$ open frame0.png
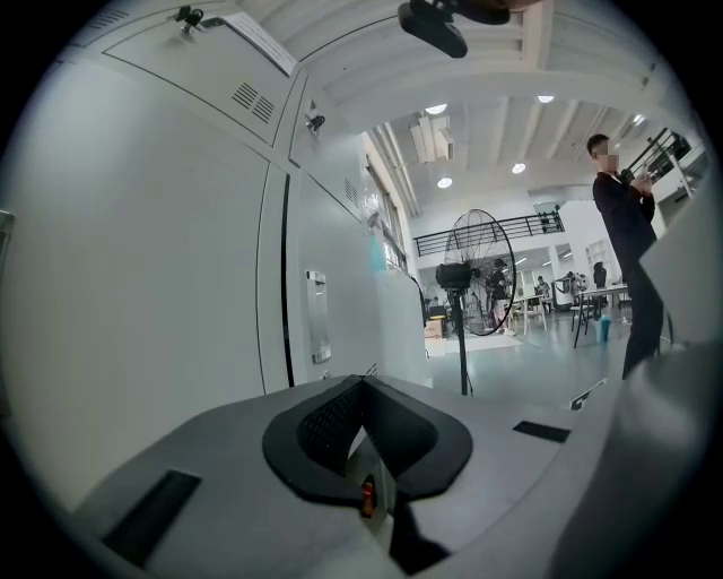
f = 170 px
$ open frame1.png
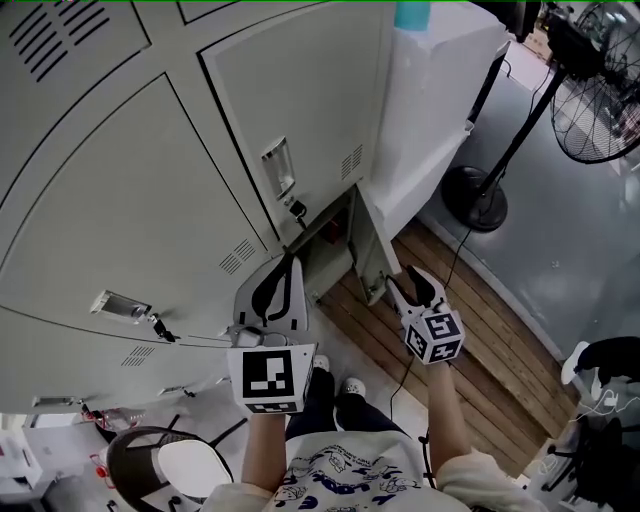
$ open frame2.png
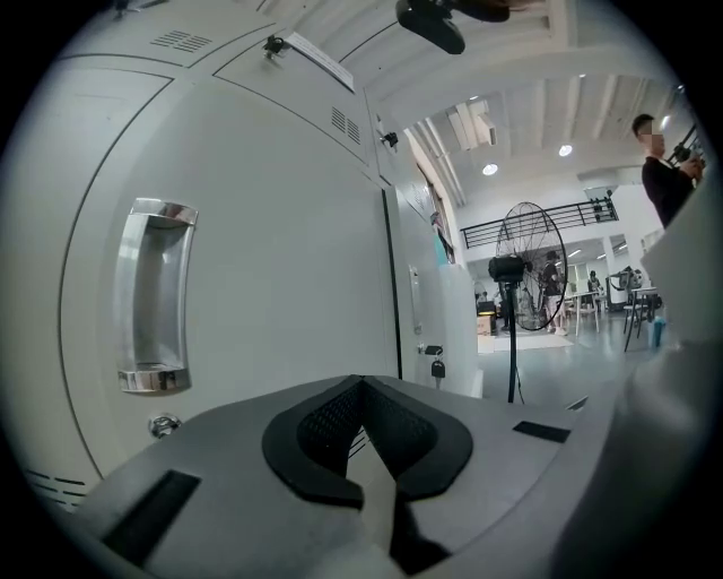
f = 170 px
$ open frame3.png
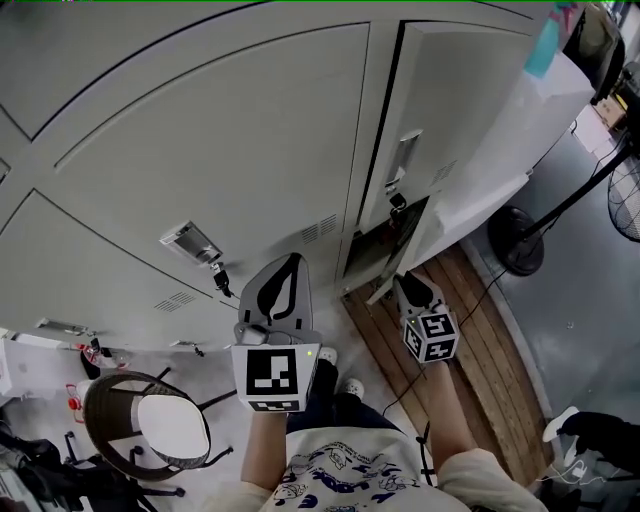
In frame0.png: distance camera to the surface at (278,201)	0.19 m
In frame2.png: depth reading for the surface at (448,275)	0.49 m
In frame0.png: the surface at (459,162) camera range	3.78 m
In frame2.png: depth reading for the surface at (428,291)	0.35 m
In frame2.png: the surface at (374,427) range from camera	0.09 m
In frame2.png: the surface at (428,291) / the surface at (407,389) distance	0.30 m
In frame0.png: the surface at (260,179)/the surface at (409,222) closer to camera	The surface at (260,179)
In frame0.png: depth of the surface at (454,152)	3.49 m
